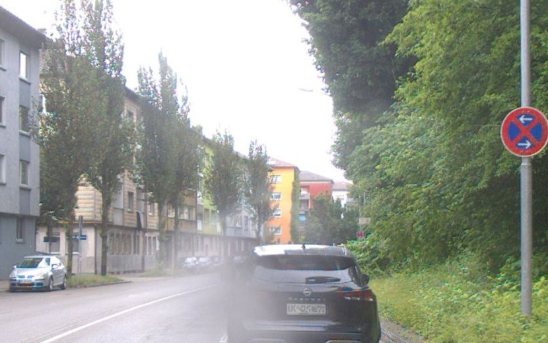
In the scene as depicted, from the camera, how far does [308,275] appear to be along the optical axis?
11665mm

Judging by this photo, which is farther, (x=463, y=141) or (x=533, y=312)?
(x=463, y=141)

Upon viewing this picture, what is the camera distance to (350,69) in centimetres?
4436

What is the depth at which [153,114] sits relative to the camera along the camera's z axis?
74.8 m

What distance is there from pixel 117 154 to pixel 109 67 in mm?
4831

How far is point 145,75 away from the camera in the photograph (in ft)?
247

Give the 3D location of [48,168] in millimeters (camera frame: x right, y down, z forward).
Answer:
(-10885, -169, 51267)

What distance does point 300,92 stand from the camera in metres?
53.8

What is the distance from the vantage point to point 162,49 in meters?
75.4

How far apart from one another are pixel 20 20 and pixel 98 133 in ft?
22.7

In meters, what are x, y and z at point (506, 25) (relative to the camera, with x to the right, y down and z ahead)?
(4.12, -2.46, 19.32)

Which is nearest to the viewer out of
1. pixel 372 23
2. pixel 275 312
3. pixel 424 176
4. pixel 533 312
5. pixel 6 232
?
pixel 275 312

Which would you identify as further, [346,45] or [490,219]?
[346,45]

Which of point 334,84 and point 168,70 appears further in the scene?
point 168,70

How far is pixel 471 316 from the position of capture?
49.9 ft

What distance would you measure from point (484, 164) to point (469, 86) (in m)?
1.43

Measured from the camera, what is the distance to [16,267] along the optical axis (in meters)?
44.9

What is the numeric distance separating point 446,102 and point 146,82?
55.3 meters

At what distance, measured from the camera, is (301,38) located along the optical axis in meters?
48.3

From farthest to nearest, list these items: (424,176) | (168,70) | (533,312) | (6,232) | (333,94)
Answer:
(168,70) → (6,232) → (333,94) → (424,176) → (533,312)

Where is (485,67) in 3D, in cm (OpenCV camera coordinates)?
(380, -177, 1947)

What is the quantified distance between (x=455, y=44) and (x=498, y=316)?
597 centimetres

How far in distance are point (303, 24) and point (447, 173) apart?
82.1ft
